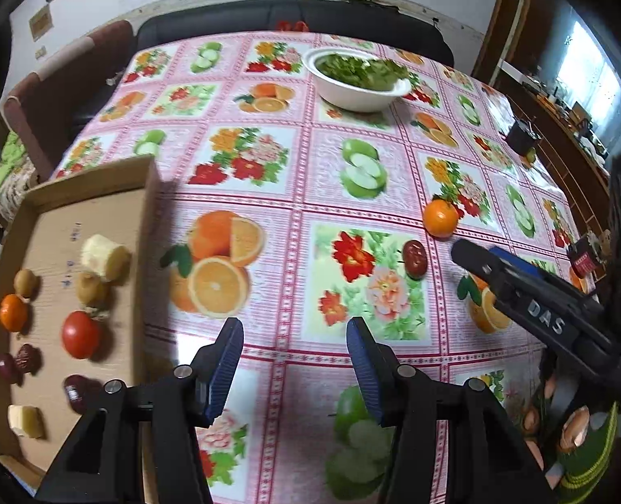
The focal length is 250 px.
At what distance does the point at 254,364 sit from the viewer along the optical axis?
0.146m

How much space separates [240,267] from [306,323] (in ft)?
0.204

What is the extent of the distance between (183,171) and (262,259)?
130 millimetres

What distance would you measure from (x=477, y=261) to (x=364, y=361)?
0.099m

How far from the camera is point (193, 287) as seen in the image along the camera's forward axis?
0.165 meters

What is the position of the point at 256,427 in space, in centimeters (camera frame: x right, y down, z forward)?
(-3.2, 11.0, 12.5)

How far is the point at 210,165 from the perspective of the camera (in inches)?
8.78

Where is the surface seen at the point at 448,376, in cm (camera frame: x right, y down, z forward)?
(10.7, 9.3, 15.2)

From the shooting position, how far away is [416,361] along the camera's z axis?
157 millimetres

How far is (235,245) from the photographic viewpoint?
0.608ft

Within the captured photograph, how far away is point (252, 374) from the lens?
142mm

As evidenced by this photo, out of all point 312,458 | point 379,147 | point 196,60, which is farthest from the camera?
point 196,60

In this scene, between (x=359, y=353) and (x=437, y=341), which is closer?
(x=359, y=353)

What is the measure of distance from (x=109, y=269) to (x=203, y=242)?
0.259ft

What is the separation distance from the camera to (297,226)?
201 millimetres

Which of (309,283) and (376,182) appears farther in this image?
(376,182)

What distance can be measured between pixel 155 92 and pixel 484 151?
538 millimetres

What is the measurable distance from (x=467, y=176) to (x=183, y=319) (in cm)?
33.9

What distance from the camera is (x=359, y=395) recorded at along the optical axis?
0.143 m

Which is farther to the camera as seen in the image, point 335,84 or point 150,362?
point 335,84

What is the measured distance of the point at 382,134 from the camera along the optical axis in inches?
10.72

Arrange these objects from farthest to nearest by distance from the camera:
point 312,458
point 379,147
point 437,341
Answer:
1. point 379,147
2. point 437,341
3. point 312,458

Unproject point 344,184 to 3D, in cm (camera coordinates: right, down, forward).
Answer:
(3.3, -6.3, 22.7)
